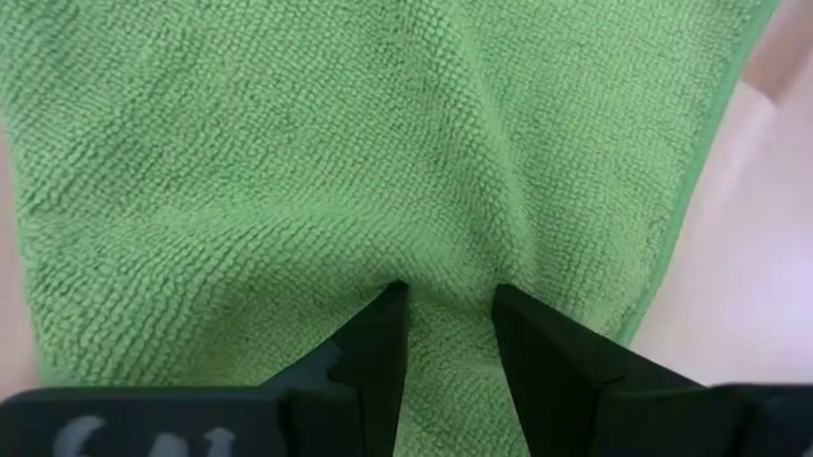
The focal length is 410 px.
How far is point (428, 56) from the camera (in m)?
0.11
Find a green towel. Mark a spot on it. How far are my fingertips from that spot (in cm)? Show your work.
Where the fingertips would meet: pixel (448, 304), depth: about 11.0 cm
Green towel: pixel (447, 254), depth: about 11.0 cm
Forward = object depth - fingertip depth = 11.0 - 11.0 = 0.0 cm
Right of the fingertips: about 0.0 cm
Down from the fingertips: about -1.3 cm
Distance = sqrt(forward^2 + right^2 + down^2) = sqrt(0.0^2 + 0.0^2 + (-1.3)^2) = 1.3 cm
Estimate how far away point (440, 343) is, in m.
0.11
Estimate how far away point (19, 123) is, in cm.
9.0
